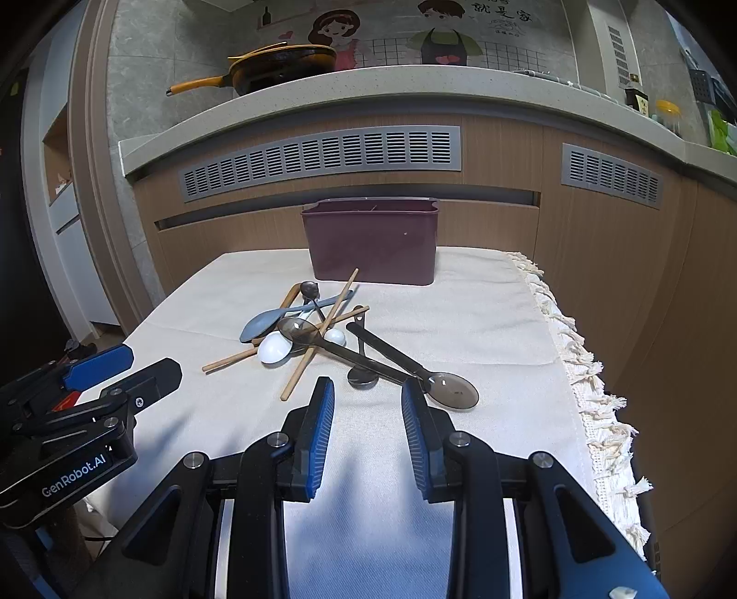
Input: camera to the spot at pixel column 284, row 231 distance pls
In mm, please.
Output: 544 millimetres.
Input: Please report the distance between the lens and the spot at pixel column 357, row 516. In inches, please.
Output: 5.9 inches.
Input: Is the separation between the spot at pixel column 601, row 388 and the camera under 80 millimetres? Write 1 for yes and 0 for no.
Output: 0
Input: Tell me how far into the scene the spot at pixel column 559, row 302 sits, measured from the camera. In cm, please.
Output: 51.5 centimetres.
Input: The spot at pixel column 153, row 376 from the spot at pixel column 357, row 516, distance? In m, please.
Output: 0.148 metres.
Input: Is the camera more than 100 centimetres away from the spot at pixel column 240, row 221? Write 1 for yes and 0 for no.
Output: 0
